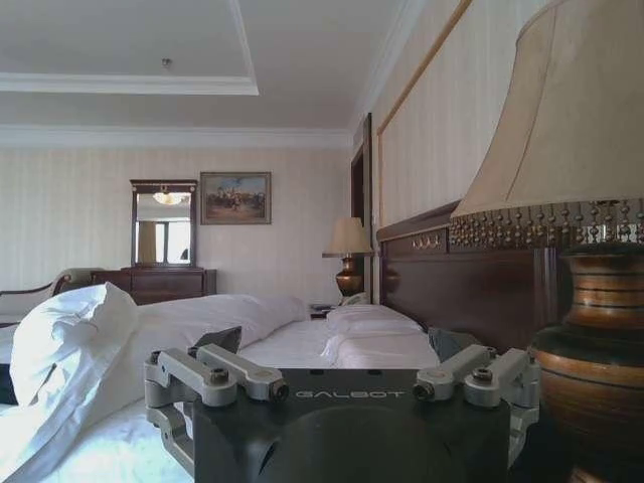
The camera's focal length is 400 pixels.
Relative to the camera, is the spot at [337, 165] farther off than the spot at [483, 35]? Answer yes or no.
Yes
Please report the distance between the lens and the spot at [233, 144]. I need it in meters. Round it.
4.5
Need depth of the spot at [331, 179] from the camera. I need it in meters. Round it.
4.6
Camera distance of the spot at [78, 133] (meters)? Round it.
4.4
